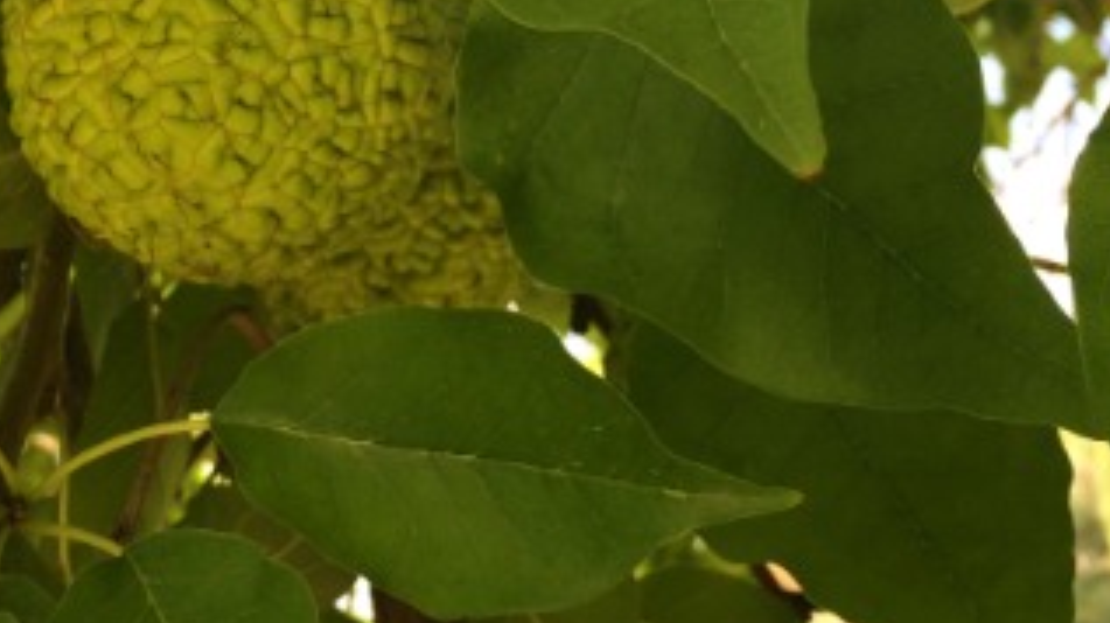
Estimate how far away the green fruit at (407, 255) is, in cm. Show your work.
Opposite edges: (280, 326), (481, 186)
Physical span ≈ 7.8 cm
Span in pixels = sqrt((481 - 280)^2 + (326 - 186)^2) = 245 px
Focal length ≈ 2210 px
Distance = focal length * physical span / span in pixels = 2210 * 7.8 / 245 = 70.4 cm
